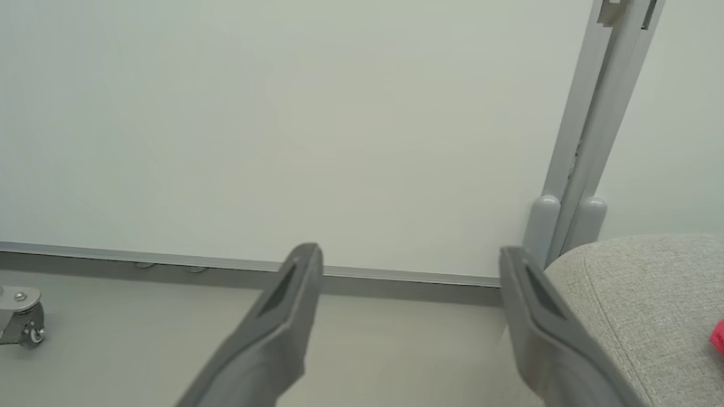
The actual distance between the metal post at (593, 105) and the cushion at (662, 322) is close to 36.9 cm.
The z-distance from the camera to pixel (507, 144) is 58.9 cm.
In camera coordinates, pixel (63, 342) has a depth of 67.7 cm.
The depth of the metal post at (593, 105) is 55.9 cm.
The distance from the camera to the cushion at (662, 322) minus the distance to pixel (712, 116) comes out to -27.1 cm.
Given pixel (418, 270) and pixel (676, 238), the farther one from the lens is pixel (418, 270).
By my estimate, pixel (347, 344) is 67.5 cm from the camera.
